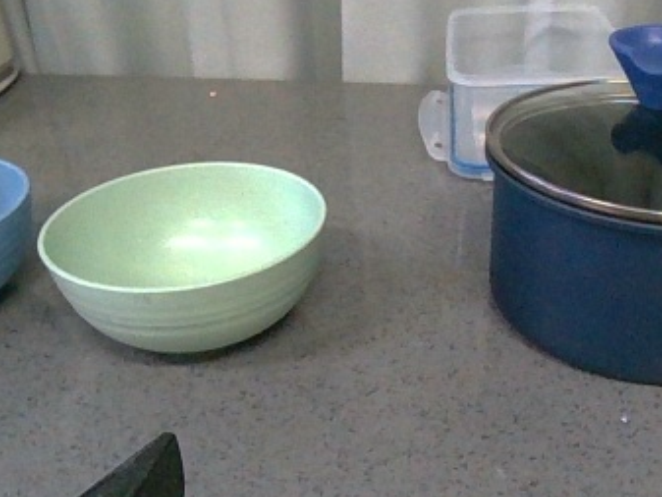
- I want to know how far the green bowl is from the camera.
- 423 mm
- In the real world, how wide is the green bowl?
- 122 mm
